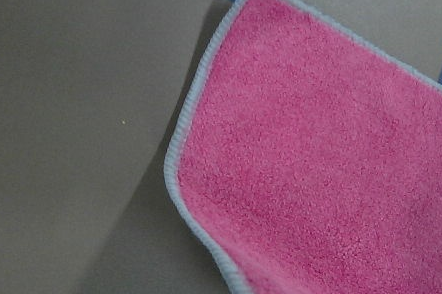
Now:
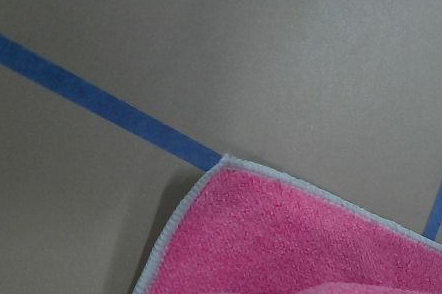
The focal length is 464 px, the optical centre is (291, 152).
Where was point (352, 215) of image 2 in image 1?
[373, 55]
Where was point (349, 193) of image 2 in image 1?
[369, 35]
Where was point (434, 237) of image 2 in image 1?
out of view
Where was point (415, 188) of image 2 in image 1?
[429, 36]
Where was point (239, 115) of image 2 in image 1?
out of view
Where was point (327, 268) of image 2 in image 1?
[353, 101]
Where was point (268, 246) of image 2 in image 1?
[299, 75]
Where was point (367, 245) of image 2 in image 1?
[388, 83]
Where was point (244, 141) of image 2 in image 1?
out of view
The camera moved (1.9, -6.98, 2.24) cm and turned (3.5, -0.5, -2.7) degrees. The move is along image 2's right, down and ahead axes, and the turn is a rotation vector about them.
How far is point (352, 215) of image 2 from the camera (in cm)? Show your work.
Same point in image 1: (373, 55)
Lens distortion: small
Corrected for the turn = (373, 55) rotated by (-3.5, 0.5, 2.7) degrees = (380, 88)
Disparity in y = 88 - 215 = -127 px
Pixels from centre = 88 - 152 = -64 px
Depth = (focal length * move down - pixels from centre * move ahead) / disparity = (464 * (-6.98) - (-64) * 2.24) / (-127) = (-3238.72 - (-143.36)) / (-127) = -3095.36 / (-127) = 24.4 cm
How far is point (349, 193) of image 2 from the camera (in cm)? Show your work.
Same point in image 1: (369, 35)
Lens distortion: small
Corrected for the turn = (369, 35) rotated by (-3.5, 0.5, 2.7) degrees = (377, 68)
Disparity in y = 68 - 193 = -125 px
Pixels from centre = 68 - 152 = -84 px
Depth = (focal length * move down - pixels from centre * move ahead) / disparity = (464 * (-6.98) - (-84) * 2.24) / (-125) = (-3238.72 - (-188.16)) / (-125) = -3050.56 / (-125) = 24.4 cm
